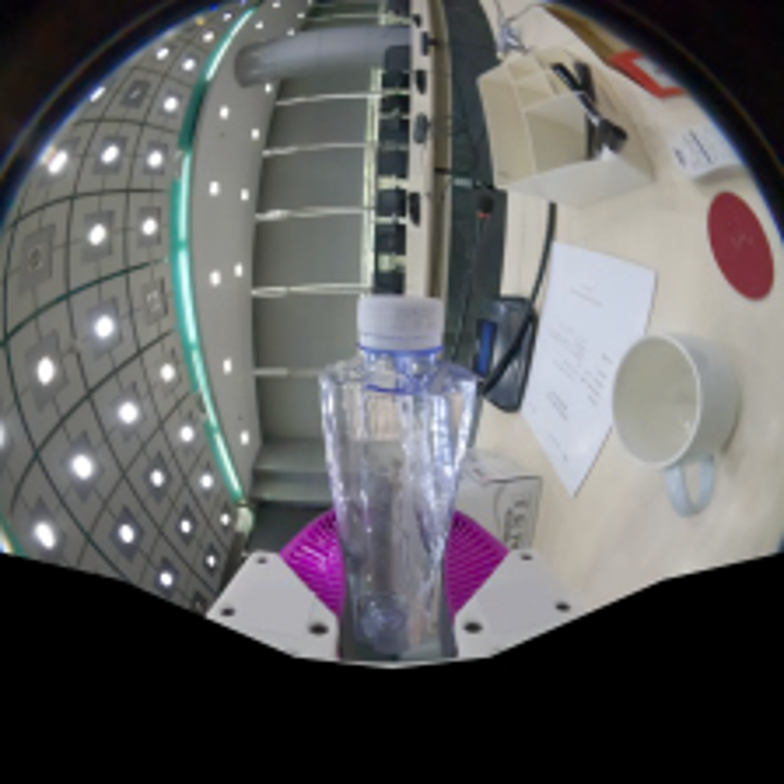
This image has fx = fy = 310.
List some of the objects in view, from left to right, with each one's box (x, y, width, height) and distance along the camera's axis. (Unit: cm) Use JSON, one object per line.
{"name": "black electronic device", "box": [374, 189, 32, 28], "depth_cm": 414.5}
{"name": "black electronic device", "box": [374, 270, 32, 24], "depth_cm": 434.5}
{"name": "black electronic device", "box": [374, 224, 32, 32], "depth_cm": 431.7}
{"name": "black electronic device", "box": [378, 150, 32, 28], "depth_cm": 383.6}
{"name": "black electronic device", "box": [378, 119, 32, 28], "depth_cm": 367.5}
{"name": "white cardboard box", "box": [455, 448, 87, 102], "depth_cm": 42.0}
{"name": "black electronic device", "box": [472, 298, 64, 115], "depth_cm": 51.0}
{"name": "white paper sheet", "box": [522, 242, 132, 255], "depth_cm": 29.3}

